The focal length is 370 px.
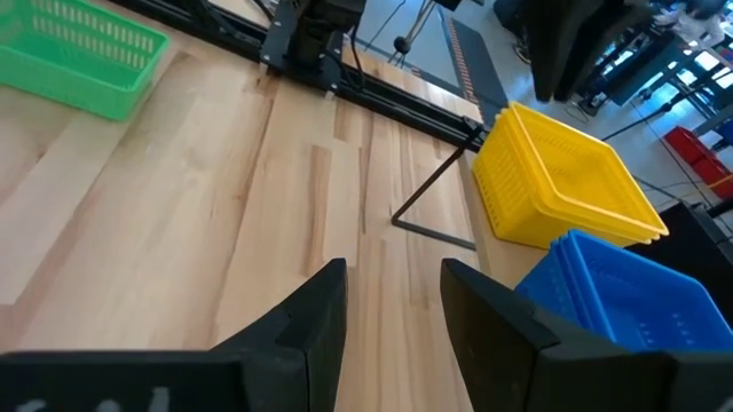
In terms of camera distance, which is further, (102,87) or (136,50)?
(136,50)

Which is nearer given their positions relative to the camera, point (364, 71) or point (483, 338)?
point (483, 338)

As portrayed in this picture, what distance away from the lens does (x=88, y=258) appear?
30.7cm

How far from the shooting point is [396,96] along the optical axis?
0.662 m

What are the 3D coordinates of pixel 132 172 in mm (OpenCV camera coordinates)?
(-232, -36, 368)

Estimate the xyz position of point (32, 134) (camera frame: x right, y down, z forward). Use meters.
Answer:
(-0.311, -0.069, 0.344)

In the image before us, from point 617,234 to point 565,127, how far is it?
0.113 metres

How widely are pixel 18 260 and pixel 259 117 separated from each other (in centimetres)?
29.5

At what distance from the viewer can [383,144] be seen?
0.590 meters

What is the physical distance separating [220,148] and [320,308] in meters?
0.408

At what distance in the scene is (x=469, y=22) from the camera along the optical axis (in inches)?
161.28

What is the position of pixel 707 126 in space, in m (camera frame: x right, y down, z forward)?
(3.770, -0.909, 4.074)

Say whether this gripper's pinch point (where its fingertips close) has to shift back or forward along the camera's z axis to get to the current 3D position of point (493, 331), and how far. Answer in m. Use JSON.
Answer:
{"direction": "back", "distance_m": 0.035}

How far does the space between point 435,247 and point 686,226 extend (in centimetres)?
217.3

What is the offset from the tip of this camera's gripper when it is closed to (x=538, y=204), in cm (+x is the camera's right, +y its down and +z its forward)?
(12.1, -2.2, 17.3)

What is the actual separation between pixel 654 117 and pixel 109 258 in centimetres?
558.4

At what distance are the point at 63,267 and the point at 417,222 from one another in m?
0.386

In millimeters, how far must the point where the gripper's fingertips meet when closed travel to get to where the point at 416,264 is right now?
371

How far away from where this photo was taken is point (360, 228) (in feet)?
1.524

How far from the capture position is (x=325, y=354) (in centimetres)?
7.1

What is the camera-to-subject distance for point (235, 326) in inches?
12.94

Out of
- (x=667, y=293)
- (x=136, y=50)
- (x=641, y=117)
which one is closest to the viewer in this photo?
(x=667, y=293)

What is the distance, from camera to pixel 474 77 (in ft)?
10.562

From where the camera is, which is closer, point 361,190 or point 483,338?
point 483,338

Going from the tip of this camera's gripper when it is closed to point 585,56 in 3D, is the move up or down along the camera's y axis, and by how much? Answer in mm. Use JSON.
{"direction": "up", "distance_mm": 130}

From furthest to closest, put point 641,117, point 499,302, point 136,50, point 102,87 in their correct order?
1. point 641,117
2. point 136,50
3. point 102,87
4. point 499,302

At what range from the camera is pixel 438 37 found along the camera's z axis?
3365mm
